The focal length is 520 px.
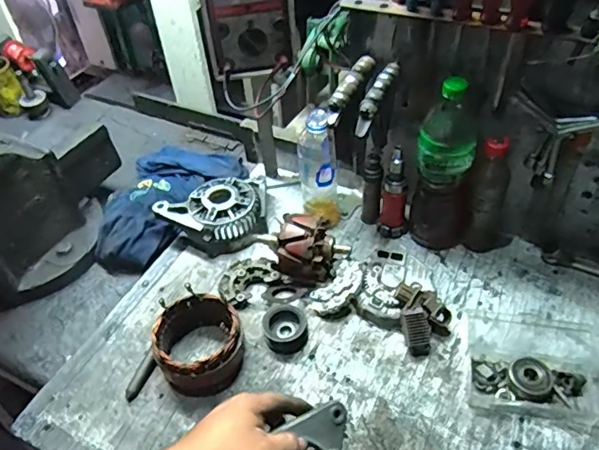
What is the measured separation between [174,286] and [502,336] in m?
0.48

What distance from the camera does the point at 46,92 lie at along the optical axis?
1205mm

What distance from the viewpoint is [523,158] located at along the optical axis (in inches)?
27.24

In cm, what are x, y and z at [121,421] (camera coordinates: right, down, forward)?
(-22.6, 24.9, 65.8)

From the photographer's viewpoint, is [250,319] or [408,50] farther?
[250,319]

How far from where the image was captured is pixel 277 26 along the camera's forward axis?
71.7cm

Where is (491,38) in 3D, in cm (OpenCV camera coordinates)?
(22.2, -21.6, 60.1)

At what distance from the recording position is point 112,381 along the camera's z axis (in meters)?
0.70

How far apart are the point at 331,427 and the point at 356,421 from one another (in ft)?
0.33

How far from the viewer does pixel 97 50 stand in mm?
1782

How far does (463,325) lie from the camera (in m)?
0.71

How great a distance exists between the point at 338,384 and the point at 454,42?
447 mm

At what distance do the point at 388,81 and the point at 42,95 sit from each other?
89.6 cm

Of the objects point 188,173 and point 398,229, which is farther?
point 188,173

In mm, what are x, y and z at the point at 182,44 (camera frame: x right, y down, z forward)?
(-265, -407, 1175)

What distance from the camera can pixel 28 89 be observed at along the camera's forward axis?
1178 millimetres

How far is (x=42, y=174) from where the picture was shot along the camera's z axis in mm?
813

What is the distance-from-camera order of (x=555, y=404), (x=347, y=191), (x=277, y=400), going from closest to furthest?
(x=277, y=400) < (x=555, y=404) < (x=347, y=191)

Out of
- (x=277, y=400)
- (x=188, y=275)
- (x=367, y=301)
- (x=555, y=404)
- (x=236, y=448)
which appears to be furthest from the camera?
(x=188, y=275)

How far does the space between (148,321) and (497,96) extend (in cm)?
56.8

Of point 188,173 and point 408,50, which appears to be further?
point 188,173

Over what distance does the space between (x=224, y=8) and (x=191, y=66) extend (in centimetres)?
54.2

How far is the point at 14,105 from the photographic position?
4.011 ft
